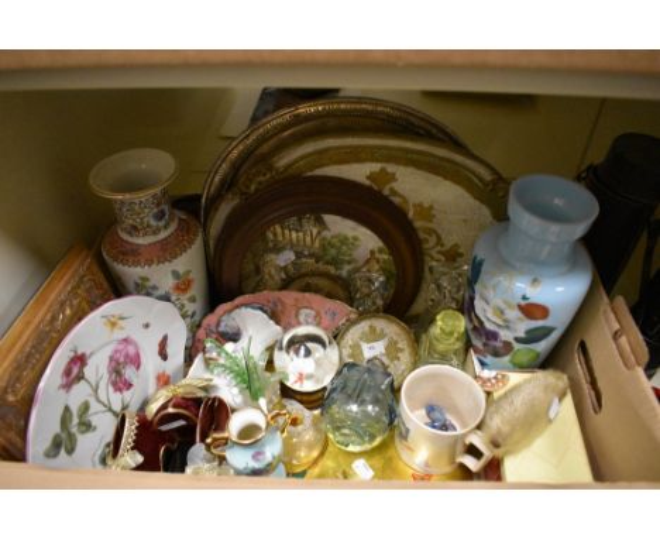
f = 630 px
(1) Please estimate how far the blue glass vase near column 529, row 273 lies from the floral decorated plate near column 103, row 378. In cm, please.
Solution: 44.9cm
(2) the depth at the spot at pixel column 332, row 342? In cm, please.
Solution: 74.3cm
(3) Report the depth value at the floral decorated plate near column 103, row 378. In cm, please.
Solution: 66.0cm
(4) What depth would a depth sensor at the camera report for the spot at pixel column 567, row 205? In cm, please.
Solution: 62.0cm
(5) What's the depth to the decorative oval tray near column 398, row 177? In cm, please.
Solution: 70.7cm
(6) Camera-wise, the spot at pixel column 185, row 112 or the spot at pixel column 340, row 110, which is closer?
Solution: The spot at pixel column 340, row 110
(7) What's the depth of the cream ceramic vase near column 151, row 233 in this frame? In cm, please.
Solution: 68.7cm
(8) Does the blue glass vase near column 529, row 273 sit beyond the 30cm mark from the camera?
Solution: Yes
